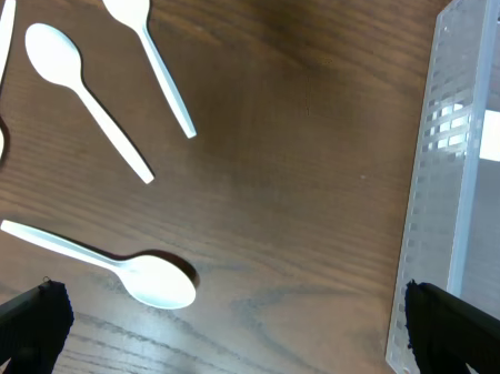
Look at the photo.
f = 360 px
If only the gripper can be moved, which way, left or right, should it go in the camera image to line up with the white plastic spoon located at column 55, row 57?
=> Left
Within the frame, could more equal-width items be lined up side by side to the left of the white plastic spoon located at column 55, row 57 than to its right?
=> No
